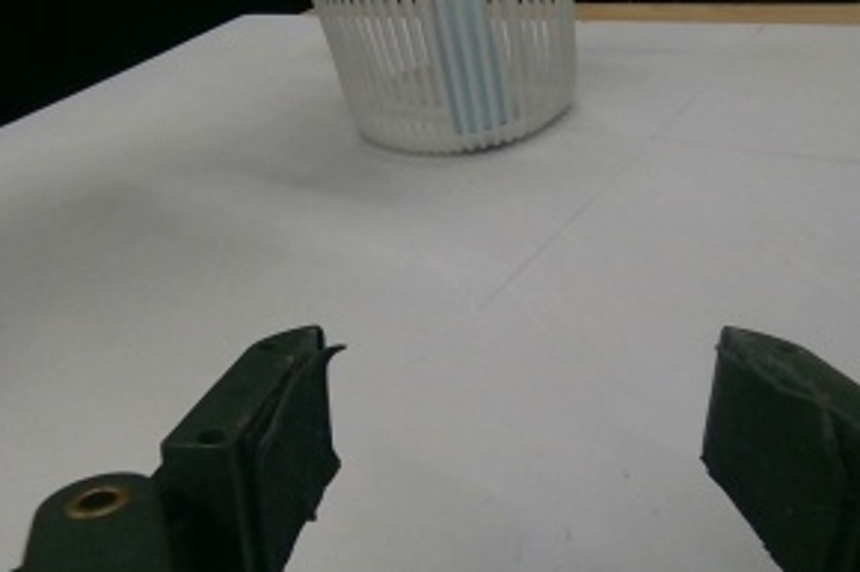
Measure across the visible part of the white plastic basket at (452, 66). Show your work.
Physical size: about 11.6 cm
Edges: (342, 77), (573, 77)
Size in pixels = 573 - 342 = 231 px
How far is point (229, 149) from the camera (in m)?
0.381
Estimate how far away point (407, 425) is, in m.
0.192
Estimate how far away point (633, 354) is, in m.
0.197
